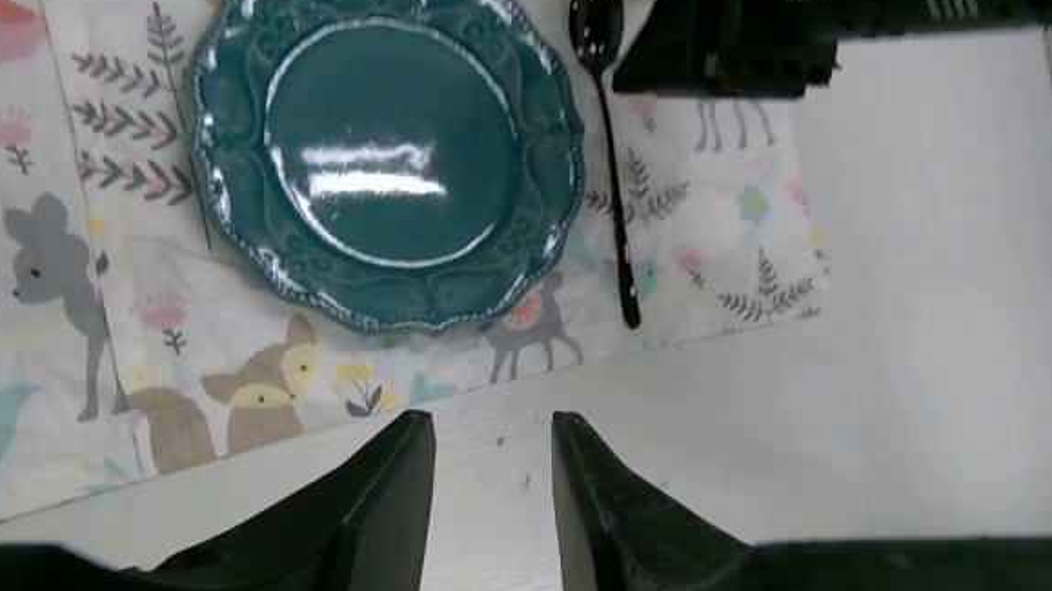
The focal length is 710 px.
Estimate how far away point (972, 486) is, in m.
0.53
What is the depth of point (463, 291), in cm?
36.7
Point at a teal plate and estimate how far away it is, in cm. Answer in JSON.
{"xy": [388, 131], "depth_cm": 36.8}
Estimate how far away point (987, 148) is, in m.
0.57
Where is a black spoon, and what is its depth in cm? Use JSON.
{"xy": [597, 8], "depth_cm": 41.5}
